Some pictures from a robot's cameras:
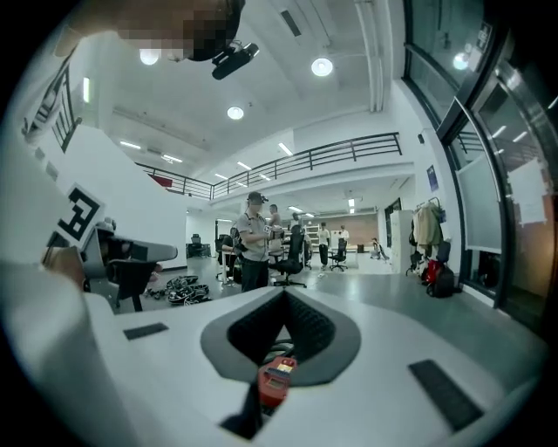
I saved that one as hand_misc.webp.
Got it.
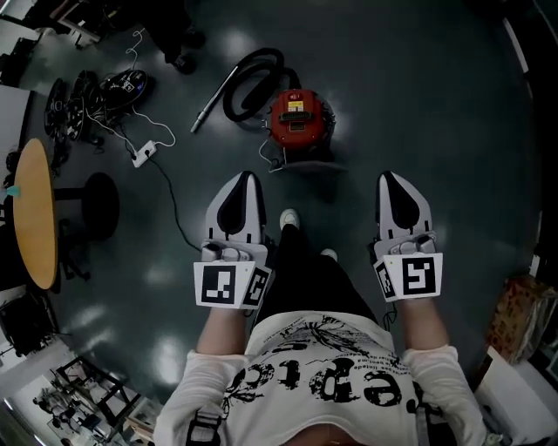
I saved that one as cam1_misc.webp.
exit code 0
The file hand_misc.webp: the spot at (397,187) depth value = 365 centimeters.
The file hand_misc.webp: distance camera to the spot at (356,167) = 299 centimeters.
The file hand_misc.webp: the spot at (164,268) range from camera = 300 centimeters.
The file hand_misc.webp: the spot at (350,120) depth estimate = 342 centimeters.
